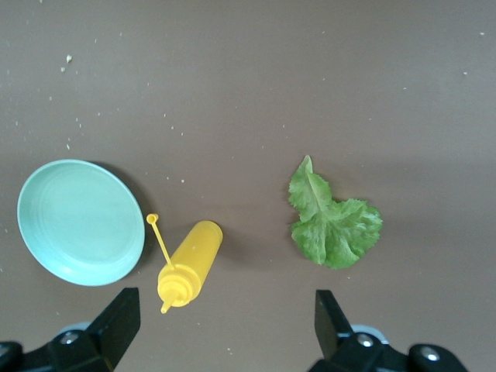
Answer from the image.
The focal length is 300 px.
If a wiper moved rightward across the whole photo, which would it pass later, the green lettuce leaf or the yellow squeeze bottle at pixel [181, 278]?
The green lettuce leaf

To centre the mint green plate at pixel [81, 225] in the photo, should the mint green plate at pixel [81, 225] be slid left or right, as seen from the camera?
Right

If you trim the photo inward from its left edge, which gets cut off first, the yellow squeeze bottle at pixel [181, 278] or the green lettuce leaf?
The yellow squeeze bottle

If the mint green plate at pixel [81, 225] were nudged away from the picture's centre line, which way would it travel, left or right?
Left

